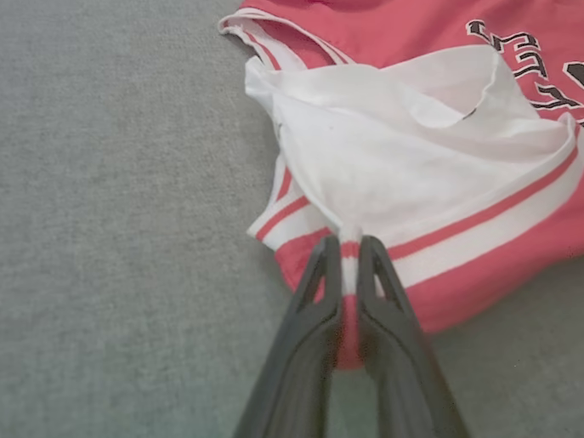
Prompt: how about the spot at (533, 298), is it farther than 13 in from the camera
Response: no

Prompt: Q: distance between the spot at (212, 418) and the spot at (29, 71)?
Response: Straight line: 6.7 in.

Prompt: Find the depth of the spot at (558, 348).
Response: Estimated at 5.1 in.

